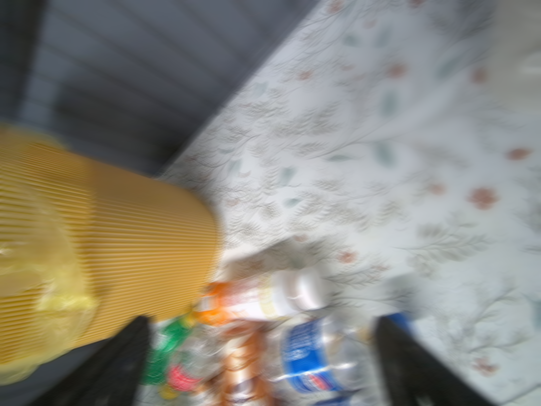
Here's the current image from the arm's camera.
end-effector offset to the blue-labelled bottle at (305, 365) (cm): right 4 / down 14 / forward 6
